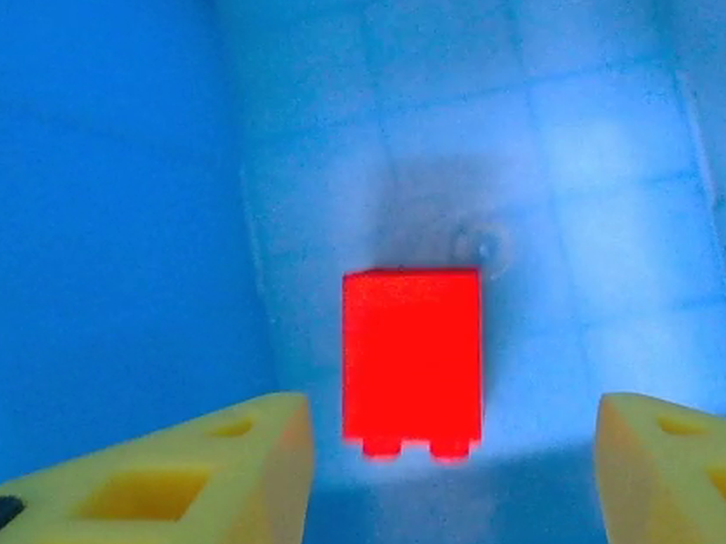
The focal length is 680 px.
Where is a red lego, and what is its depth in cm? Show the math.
Location: (410, 322)
Edge pixels: (412, 270), (412, 440)
Span in pixels = 440 - 270 = 170 px
True span ≈ 3.8 cm
Distance from the camera = focal length * true span / span in pixels = 680 * 3.8 / 170 = 15.2 cm
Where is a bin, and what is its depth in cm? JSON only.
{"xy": [615, 32], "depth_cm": 19.0}
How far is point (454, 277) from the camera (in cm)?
15.6
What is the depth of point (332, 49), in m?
0.20
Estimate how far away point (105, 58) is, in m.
0.14
